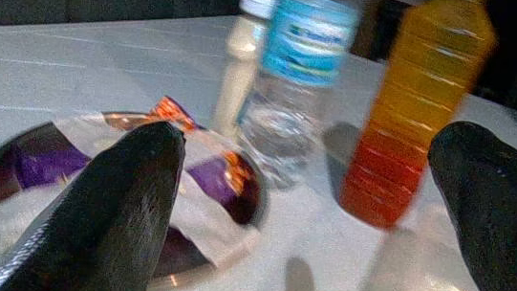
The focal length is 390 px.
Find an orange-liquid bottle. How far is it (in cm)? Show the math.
Pixel: (444, 43)
Opposite edges: (388, 66), (458, 103)
Size in pixels = √((458 − 388)² + (103 − 66)²) = 79 px
Real size ≈ 4.7 cm
Distance from the camera = focal length × real size ÷ size in pixels = 390 × 4.7 ÷ 79 = 23.2 cm
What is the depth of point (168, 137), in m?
0.089
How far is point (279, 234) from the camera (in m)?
0.247
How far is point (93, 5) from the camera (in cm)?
60.5
